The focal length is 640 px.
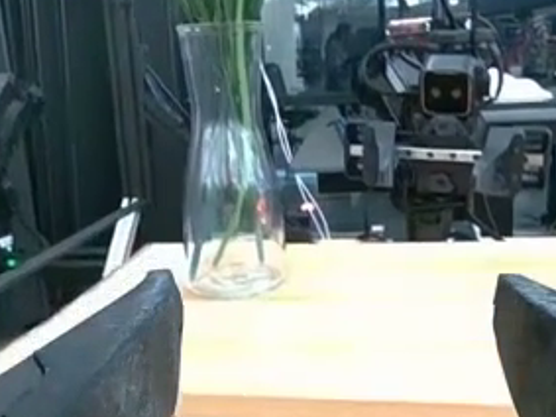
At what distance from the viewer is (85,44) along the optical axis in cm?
272.5

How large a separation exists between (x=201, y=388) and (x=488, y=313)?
139 mm

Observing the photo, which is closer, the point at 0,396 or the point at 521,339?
the point at 0,396

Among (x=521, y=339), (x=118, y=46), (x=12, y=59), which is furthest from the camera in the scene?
(x=12, y=59)

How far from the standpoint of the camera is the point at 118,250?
791 mm

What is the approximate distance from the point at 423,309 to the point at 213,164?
13.0cm

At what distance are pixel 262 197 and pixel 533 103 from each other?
3.521ft

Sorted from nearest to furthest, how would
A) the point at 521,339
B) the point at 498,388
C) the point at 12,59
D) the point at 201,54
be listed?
the point at 521,339 → the point at 498,388 → the point at 201,54 → the point at 12,59

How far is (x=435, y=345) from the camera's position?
10.68 inches

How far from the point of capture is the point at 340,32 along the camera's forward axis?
12.213ft

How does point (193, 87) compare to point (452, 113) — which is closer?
point (193, 87)

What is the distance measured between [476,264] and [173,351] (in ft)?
0.992

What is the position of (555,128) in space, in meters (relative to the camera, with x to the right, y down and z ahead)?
(0.510, -0.147, 1.158)

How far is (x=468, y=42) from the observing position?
612 mm

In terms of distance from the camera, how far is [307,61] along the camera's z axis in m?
3.830

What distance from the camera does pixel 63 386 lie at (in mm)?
67

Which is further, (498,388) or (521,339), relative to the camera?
(498,388)

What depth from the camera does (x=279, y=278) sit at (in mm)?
358

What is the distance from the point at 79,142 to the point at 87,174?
0.475 feet

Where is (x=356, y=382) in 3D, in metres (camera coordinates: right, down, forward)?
(0.030, 0.066, 0.246)

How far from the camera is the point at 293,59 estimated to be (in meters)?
3.854

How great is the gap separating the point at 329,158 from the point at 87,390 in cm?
119.7

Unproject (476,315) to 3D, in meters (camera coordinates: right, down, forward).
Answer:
(0.093, 0.050, 0.298)
